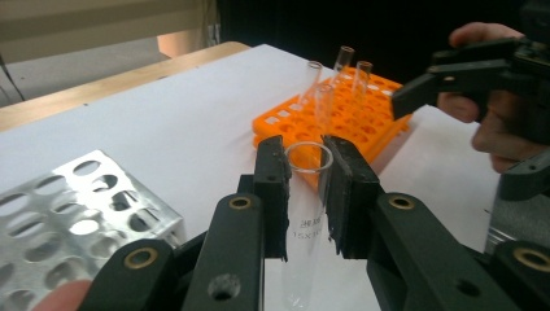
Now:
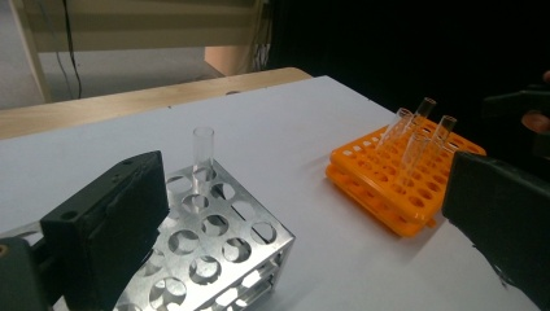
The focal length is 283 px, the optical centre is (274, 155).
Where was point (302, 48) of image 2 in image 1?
[253, 21]
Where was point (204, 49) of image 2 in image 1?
[156, 40]
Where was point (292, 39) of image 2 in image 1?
[240, 13]
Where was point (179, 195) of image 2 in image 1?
[49, 196]
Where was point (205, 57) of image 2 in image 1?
[160, 48]
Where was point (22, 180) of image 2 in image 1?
out of view
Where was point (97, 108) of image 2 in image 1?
[5, 118]
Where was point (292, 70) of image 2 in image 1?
[230, 44]
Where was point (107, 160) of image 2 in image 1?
[7, 172]
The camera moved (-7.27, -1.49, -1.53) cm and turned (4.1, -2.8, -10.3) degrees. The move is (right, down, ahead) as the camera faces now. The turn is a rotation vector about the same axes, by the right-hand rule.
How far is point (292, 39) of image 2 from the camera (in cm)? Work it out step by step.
Same point in image 1: (240, 13)
Lens distortion: small
Without the rotation = (240, 13) rotated by (-4.1, 2.8, 10.3) degrees = (278, 35)
Parallax in x = 278 - 292 = -14 px
Pixels from centre = 278 - 274 = 4 px
Depth = (focal length · move right - pixels from centre · move ahead) / parallax = (283 · (-7.27) - 4 · (-1.53)) / (-14) = (-2057.41 - (-6.12)) / (-14) = -2051.29 / (-14) = 146.5 cm
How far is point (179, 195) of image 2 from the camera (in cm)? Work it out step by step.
Same point in image 1: (49, 196)
Lens distortion: small
Without the rotation = (49, 196) rotated by (-4.1, 2.8, 10.3) degrees = (64, 176)
Parallax in x = 64 - 179 = -115 px
Pixels from centre = 64 - 274 = -210 px
Depth = (focal length · move right - pixels from centre · move ahead) / parallax = (283 · (-7.27) - (-210) · (-1.53)) / (-115) = (-2057.41 - 321.3) / (-115) = -2378.71 / (-115) = 20.7 cm
